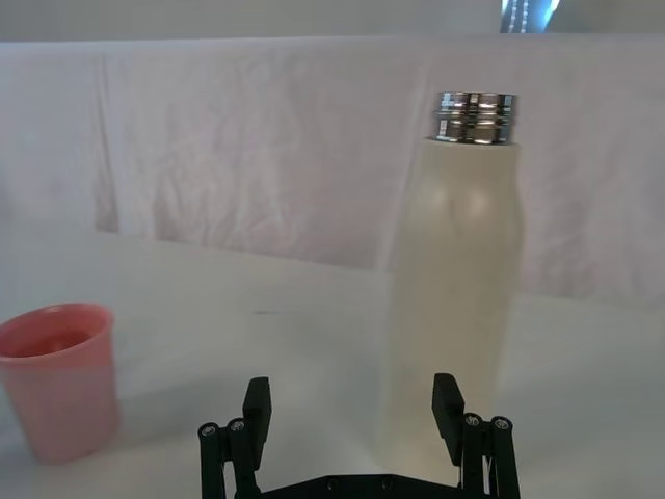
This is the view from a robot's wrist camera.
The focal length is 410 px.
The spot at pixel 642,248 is 5.7cm above the tabletop.
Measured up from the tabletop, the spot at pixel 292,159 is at 13.7cm.
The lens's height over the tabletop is 21.9cm.
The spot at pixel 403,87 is 24.2cm above the tabletop.
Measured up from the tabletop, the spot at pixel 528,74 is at 26.0cm.
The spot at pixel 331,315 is 0.0cm above the tabletop.
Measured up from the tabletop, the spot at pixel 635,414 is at 0.0cm.
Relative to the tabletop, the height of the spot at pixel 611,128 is 20.1cm.
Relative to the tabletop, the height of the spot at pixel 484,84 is 24.7cm.
